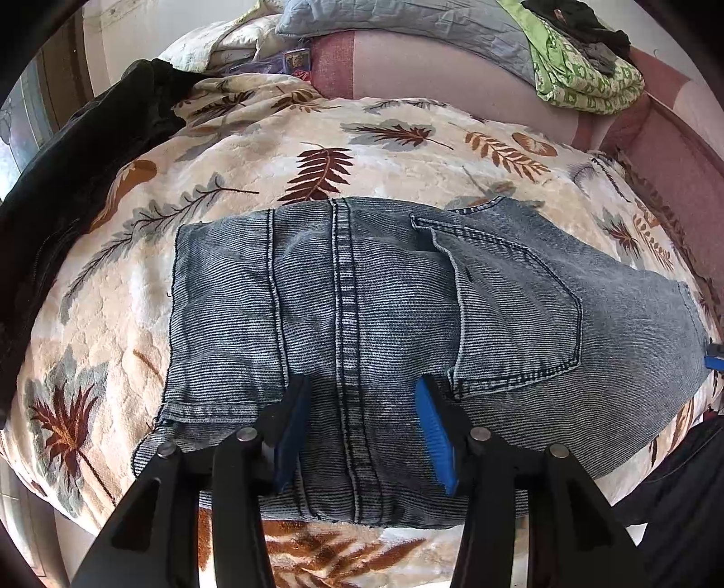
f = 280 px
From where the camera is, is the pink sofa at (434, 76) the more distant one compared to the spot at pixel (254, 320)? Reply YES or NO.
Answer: YES
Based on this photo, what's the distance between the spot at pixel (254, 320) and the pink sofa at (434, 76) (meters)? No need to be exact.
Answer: 0.64 meters
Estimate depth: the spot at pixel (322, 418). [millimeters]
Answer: 110 millimeters
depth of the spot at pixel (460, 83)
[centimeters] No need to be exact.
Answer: 44 centimeters
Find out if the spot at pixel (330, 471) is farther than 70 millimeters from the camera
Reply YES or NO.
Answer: YES
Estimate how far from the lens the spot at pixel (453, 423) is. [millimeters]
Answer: 83 millimeters
